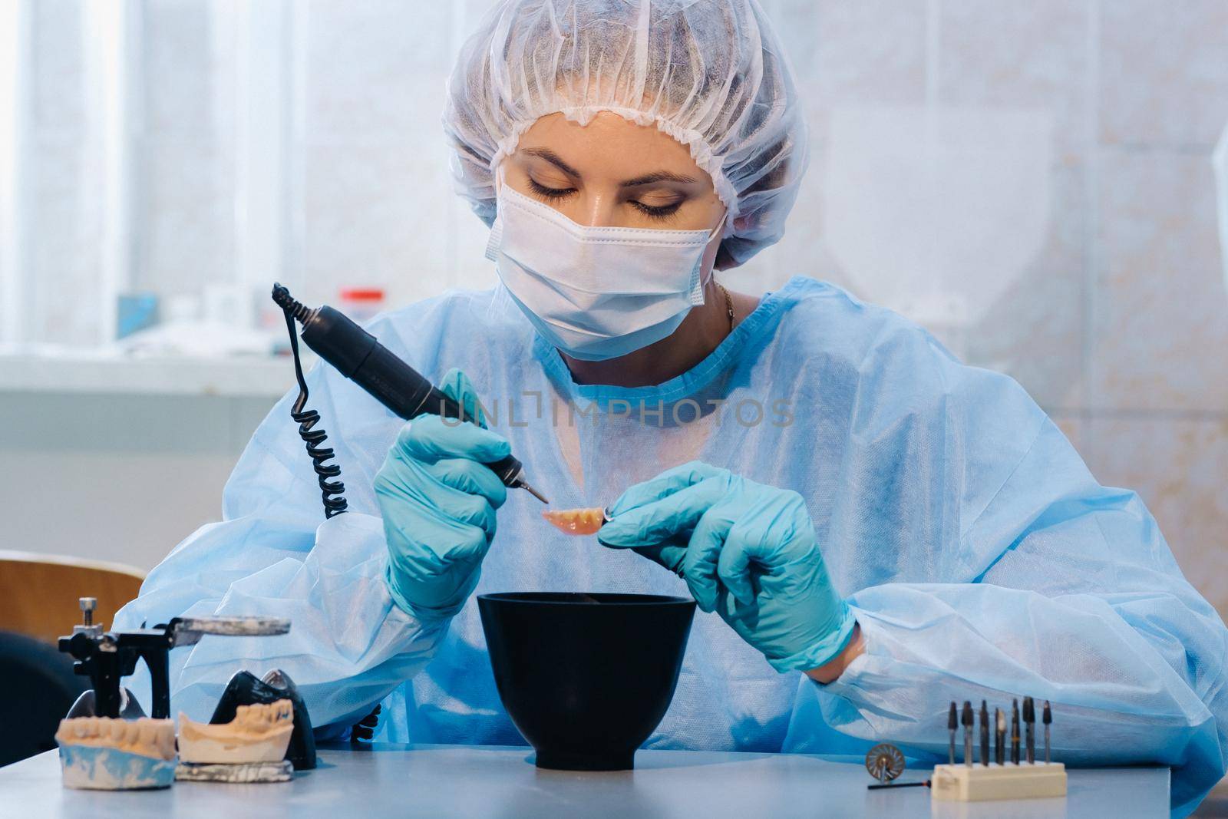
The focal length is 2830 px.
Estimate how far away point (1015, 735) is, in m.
1.322
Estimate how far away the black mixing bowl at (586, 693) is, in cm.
135.5
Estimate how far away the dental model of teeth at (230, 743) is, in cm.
131.4
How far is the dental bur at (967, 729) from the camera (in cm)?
130.8
